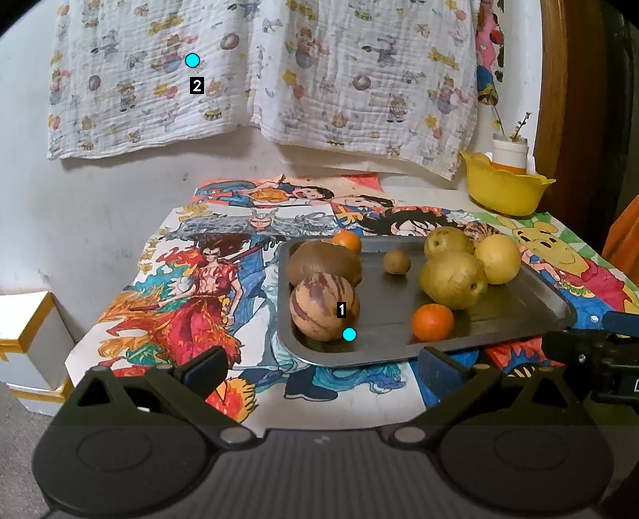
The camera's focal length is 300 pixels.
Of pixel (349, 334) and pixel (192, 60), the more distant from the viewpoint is pixel (192, 60).
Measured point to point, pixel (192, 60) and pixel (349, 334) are 22.0in apart.
